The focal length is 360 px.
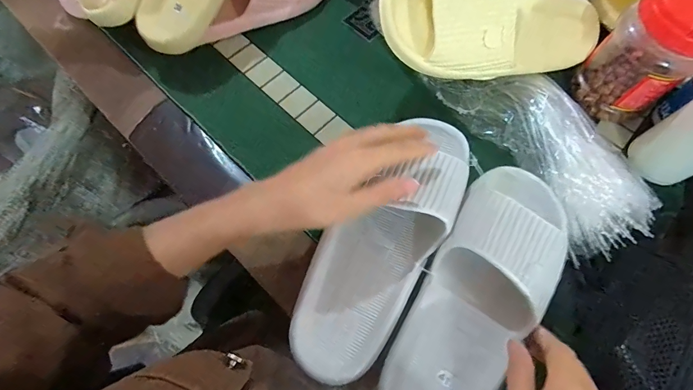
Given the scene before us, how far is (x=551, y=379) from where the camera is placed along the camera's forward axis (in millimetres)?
256

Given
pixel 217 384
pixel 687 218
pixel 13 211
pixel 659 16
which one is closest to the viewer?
pixel 217 384

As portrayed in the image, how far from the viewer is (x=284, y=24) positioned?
49.0cm

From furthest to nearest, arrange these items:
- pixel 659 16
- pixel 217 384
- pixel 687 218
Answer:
1. pixel 687 218
2. pixel 659 16
3. pixel 217 384

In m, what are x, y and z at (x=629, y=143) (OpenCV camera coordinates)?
(0.337, -0.062, 0.425)

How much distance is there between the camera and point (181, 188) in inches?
16.86

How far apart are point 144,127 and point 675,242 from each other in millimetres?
611

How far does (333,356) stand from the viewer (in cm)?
32.3

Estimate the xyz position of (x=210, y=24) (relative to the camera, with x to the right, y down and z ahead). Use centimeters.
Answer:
(-16.1, -20.3, 43.0)

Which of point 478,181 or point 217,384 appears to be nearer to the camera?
point 217,384

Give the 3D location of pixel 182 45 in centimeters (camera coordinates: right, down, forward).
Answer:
(-19.3, -17.7, 42.9)

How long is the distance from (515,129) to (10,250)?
0.615 meters

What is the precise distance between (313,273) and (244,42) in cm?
31.5

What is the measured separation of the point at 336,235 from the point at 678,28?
37.4 cm

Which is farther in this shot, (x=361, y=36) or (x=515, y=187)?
(x=361, y=36)

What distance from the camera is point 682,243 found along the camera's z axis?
0.382m

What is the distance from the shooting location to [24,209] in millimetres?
451

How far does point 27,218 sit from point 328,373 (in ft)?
1.364

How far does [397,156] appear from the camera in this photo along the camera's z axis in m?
0.313

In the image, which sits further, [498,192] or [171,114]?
[171,114]

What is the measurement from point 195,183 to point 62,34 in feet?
0.820

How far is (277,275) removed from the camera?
1.221 feet

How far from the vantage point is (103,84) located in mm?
456
